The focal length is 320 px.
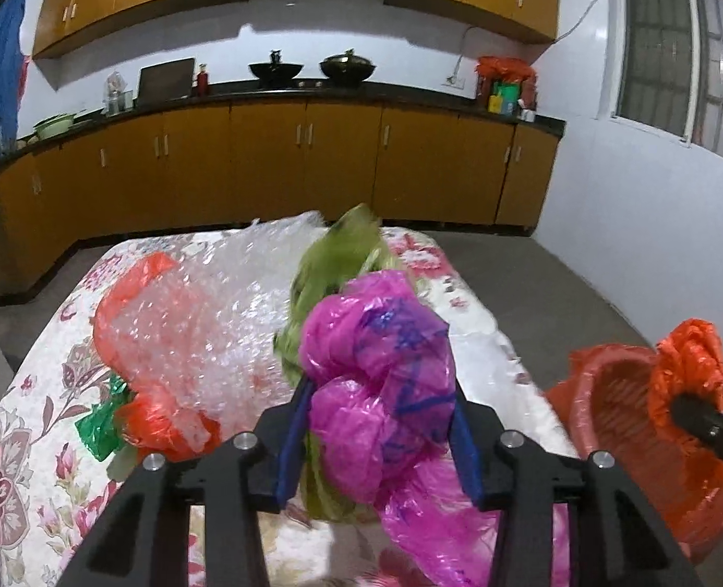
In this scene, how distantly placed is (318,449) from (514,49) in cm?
271.5

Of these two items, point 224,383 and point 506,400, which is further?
point 506,400

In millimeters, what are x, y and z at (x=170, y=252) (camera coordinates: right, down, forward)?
(-279, -61, 407)

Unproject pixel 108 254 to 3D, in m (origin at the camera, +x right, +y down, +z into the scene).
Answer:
(-0.420, -0.068, 0.404)

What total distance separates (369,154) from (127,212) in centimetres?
138.4

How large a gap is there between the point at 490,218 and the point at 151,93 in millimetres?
2373

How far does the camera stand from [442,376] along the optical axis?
0.091 m

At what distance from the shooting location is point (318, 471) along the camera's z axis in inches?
3.67

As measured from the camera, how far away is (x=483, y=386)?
204mm

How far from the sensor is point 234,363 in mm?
156

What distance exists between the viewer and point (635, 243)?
115.0cm

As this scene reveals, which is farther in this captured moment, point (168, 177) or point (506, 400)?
point (168, 177)

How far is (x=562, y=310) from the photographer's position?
4.208ft

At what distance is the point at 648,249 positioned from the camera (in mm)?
1076

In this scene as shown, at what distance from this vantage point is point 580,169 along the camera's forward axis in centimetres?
147.2

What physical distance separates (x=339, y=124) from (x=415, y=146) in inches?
16.36

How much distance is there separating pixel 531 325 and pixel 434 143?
1050 millimetres

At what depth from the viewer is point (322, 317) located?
0.103 meters

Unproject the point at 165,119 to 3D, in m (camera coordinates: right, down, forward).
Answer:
(-0.993, -0.872, 1.210)

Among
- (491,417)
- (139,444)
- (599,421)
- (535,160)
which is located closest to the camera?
(491,417)

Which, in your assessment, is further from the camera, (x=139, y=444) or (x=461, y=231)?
(x=461, y=231)

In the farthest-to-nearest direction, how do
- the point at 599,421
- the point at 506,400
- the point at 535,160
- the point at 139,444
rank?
the point at 535,160 > the point at 599,421 > the point at 506,400 > the point at 139,444

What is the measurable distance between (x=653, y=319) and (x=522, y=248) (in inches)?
37.26
